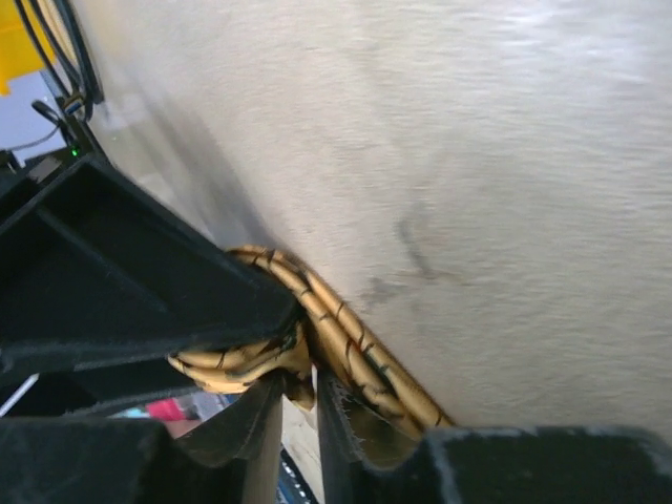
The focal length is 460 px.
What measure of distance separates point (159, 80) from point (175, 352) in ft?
0.368

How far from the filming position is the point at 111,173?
0.440 feet

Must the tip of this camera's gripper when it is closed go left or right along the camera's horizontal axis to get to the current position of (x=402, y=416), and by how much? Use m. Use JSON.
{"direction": "right", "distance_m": 0.028}

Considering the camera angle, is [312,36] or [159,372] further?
[159,372]

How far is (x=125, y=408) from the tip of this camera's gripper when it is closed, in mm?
68

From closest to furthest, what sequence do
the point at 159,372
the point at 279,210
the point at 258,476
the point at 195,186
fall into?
the point at 258,476
the point at 279,210
the point at 159,372
the point at 195,186

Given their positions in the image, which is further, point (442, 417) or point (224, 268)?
point (224, 268)

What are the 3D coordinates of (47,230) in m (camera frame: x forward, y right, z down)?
(0.131, -0.087, -0.007)

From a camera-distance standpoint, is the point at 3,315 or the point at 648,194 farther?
the point at 3,315

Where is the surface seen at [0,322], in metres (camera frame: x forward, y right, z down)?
(0.121, -0.094, 0.020)

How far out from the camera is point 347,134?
89mm

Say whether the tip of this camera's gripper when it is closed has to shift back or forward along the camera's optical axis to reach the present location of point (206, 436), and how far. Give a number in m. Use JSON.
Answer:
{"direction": "back", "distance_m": 0.065}

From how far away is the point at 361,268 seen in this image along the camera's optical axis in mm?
107

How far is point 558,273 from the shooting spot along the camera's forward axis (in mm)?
63

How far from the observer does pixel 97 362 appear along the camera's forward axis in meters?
0.123

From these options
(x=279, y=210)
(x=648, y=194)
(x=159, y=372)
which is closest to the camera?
(x=648, y=194)

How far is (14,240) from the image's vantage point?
0.123 metres

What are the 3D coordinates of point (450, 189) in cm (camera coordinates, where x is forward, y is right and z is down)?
(7.3, 1.8, -1.0)

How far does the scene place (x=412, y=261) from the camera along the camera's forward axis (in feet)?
0.294

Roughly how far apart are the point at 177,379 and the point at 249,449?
9.6 cm

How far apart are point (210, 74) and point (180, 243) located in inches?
2.01

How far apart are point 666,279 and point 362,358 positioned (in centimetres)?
7.7

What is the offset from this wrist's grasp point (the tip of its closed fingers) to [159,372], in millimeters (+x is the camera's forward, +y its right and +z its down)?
(14, -51, 5)

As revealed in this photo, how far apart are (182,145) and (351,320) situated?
0.115 metres

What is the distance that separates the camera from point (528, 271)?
2.64 inches

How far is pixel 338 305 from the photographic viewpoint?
124 mm

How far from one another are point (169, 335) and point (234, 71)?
0.073 metres
